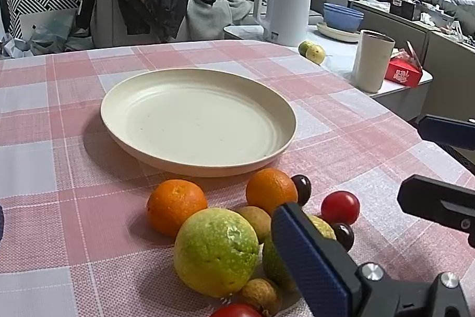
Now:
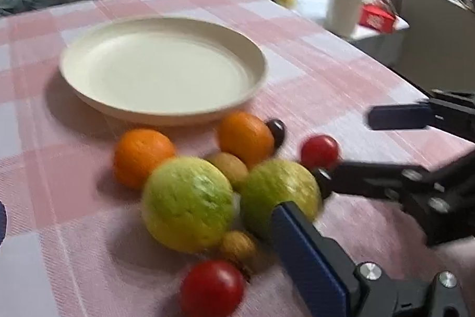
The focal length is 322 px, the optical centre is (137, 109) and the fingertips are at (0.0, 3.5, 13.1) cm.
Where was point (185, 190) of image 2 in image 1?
[216, 238]
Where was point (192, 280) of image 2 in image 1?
out of view
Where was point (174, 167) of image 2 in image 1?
[206, 217]
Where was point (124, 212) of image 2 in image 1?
[154, 255]
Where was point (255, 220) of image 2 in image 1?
[277, 269]
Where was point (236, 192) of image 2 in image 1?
[261, 243]
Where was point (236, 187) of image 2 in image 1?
[261, 238]
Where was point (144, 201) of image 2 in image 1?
[176, 246]
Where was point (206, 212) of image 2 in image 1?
[234, 259]
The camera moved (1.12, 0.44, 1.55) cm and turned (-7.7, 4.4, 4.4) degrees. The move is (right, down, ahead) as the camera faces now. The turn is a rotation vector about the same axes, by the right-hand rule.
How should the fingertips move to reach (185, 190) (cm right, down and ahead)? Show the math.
In image 1: (216, 238)
Lens distortion: too large to triangulate
Depth ≈ 16.8 cm
Right of the camera ≈ 2.6 cm
Down from the camera ≈ 4.4 cm
Offset = (right, down, depth) − fingertips = (2.6, 4.4, 16.8) − (0.0, 3.5, 13.1) = (2.6, 0.9, 3.7) cm
Between the fingers? no
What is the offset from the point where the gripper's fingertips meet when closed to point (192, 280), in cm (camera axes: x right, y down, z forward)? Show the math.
In image 1: out of view, so can't triangulate
Depth ≈ 14.2 cm
Right of the camera ≈ 2.8 cm
Down from the camera ≈ 8.5 cm
Offset = (right, down, depth) − fingertips = (2.8, 8.5, 14.2) − (0.0, 3.5, 13.1) = (2.8, 5.0, 1.1) cm
Between the fingers? no
